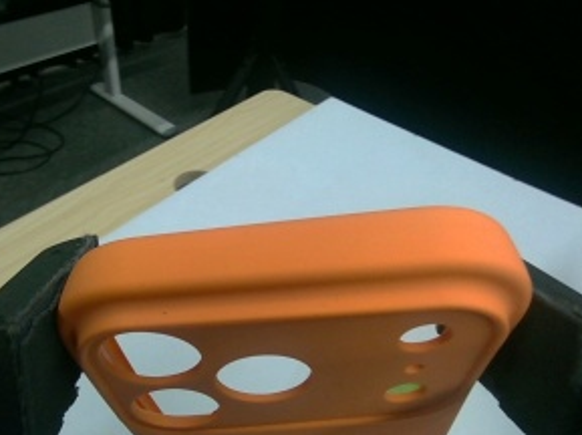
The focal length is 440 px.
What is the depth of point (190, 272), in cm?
6.5
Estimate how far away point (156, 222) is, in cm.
41.4
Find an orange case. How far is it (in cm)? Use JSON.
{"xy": [309, 288], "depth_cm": 6.3}
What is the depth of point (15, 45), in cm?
148.3
